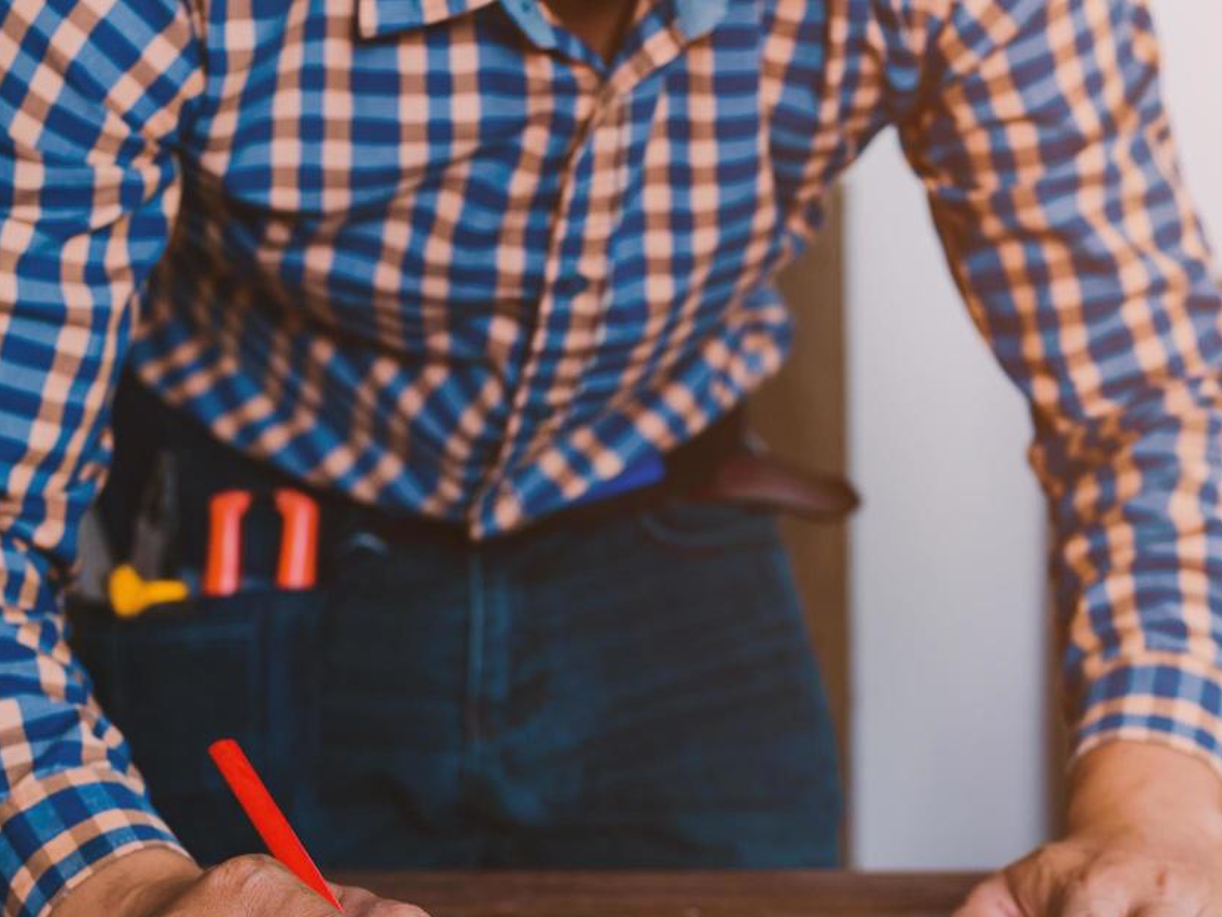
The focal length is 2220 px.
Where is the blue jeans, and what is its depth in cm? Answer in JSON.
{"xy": [490, 688], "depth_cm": 111.1}
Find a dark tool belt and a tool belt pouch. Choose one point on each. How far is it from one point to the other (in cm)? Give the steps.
Dark tool belt: at (226, 467), depth ≈ 109.8 cm
Tool belt pouch: at (213, 702), depth ≈ 109.1 cm
Offset in the image plane ≈ 11.6 cm
Depth offset = 109.8 - 109.1 = 0.7 cm
Distance = sqrt(offset in the image plane^2 + depth offset^2) = sqrt(11.6^2 + 0.7^2) = 11.6 cm
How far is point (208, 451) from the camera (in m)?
1.096
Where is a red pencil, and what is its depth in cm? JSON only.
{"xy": [287, 845], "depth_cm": 75.4}
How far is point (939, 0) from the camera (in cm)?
98.4
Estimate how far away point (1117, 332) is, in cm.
105.1
